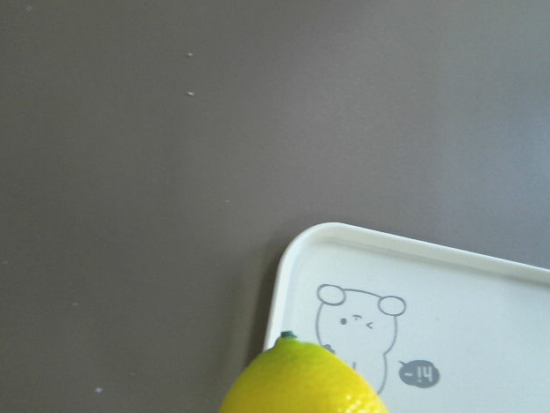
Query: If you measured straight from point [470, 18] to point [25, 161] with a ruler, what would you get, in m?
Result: about 0.332 metres
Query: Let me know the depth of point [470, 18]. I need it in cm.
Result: about 32.7 centimetres
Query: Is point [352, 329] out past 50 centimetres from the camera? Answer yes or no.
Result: no
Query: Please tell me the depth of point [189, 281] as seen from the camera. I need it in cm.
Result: about 22.9 centimetres
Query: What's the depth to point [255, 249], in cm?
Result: about 24.2 centimetres
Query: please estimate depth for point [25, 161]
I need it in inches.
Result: about 8.6 inches
